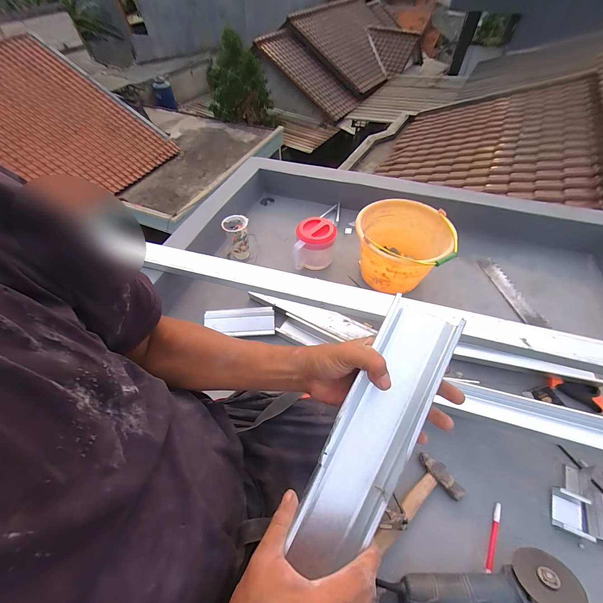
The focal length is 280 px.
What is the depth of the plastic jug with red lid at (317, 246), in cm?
100.7
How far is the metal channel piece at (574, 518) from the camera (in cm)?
58.4
